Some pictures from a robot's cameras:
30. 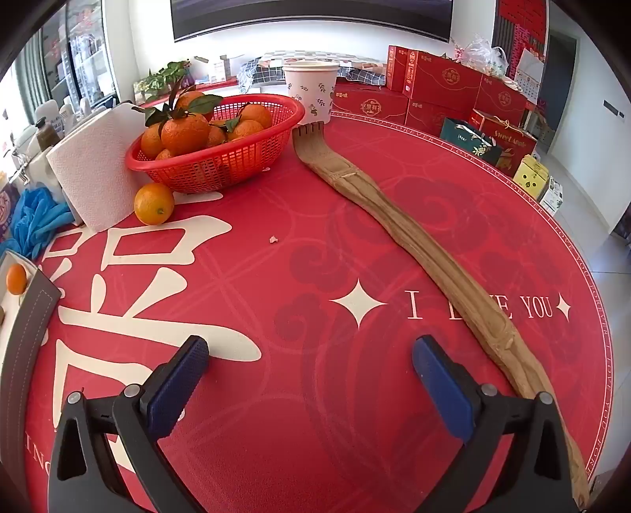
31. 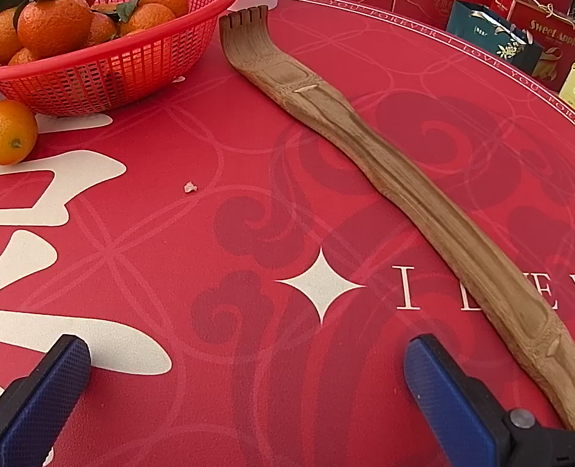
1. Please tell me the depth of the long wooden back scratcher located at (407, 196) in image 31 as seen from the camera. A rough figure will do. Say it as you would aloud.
Fifteen centimetres.
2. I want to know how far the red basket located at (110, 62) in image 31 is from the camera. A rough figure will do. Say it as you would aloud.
Fourteen centimetres.
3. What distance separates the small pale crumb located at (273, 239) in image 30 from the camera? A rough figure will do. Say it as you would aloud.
Sixteen centimetres.
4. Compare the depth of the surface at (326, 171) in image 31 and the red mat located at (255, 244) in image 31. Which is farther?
The surface at (326, 171) in image 31.
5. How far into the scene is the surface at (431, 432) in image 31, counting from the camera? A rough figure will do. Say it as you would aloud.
Ten centimetres.
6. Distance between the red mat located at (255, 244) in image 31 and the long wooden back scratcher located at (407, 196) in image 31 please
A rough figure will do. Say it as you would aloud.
Seven centimetres.
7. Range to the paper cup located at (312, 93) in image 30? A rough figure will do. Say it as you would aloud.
Twenty-three centimetres.
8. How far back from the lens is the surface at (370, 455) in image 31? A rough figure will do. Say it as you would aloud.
Ten centimetres.
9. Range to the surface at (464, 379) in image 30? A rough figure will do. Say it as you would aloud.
Seven centimetres.
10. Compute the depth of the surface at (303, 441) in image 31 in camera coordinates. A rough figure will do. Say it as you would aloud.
Ten centimetres.
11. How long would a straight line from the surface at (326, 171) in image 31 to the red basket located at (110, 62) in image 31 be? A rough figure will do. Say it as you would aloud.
Eleven centimetres.
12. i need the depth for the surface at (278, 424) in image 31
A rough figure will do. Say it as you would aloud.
Ten centimetres.
